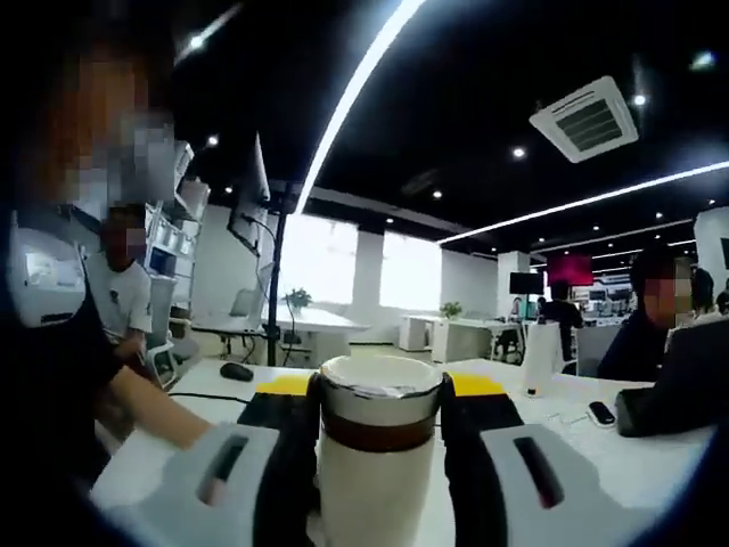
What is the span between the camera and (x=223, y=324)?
74.4cm

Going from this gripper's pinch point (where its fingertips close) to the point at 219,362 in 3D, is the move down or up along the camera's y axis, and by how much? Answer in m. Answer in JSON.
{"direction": "down", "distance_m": 0.255}

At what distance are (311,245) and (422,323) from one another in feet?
8.88

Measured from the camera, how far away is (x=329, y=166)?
11.521 feet

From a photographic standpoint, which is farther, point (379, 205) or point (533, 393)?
point (379, 205)

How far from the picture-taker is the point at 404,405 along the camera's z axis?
84 mm

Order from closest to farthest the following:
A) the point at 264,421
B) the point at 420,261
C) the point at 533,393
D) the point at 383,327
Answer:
the point at 264,421
the point at 533,393
the point at 383,327
the point at 420,261

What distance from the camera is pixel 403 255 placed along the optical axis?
5673 millimetres

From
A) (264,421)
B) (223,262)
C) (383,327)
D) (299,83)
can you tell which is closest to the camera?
(264,421)

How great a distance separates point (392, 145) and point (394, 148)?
0.288ft

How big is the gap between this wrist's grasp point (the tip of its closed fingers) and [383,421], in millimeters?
47

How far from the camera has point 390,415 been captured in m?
0.08

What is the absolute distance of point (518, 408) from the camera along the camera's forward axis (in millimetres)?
449

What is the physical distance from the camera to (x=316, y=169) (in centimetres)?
288.1

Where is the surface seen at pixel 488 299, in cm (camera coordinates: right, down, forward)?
(307.2, 95.6, 617.5)

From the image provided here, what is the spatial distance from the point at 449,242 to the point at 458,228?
97.8 centimetres

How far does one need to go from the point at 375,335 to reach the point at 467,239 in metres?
3.46

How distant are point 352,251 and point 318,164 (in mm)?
2571

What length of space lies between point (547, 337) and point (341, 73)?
247.8 cm

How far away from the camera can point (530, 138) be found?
7.007ft

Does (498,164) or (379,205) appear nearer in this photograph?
(498,164)

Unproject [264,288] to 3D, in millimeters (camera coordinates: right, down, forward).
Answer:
(-394, 84, 769)

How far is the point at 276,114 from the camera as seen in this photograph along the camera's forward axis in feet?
7.40

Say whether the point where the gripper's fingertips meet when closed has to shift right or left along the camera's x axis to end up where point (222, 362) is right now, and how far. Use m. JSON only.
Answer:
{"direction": "left", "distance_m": 0.505}

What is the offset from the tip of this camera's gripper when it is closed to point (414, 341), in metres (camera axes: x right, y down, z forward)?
(0.689, 1.429, 4.346)

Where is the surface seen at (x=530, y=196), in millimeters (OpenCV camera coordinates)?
(2605, -1170, 3399)

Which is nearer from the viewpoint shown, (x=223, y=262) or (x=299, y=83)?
(x=299, y=83)
